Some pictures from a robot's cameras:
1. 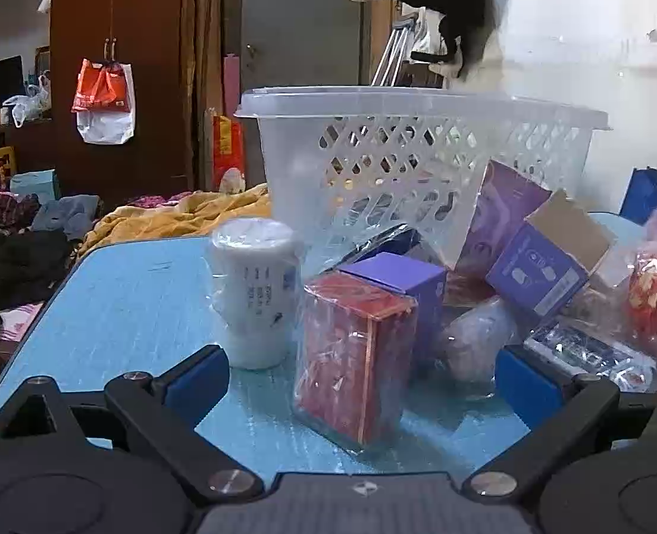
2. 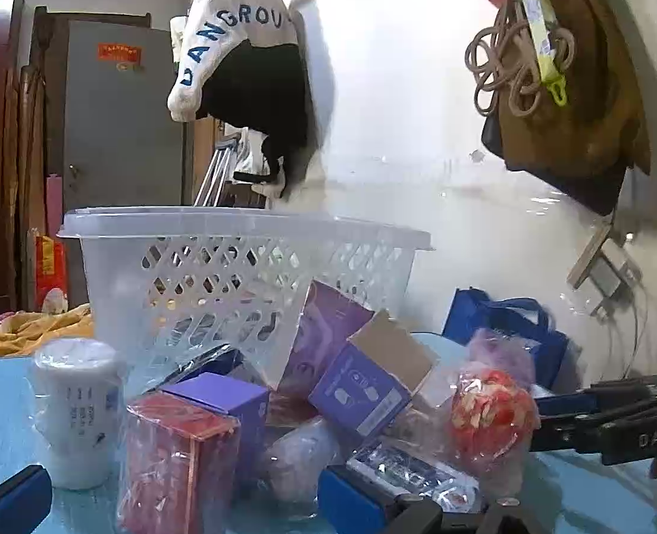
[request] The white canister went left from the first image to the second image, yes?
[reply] yes
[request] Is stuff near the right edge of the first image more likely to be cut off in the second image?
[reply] no
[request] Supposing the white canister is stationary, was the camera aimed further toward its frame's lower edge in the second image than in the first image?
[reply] no
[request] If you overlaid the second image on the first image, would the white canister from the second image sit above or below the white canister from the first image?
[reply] below
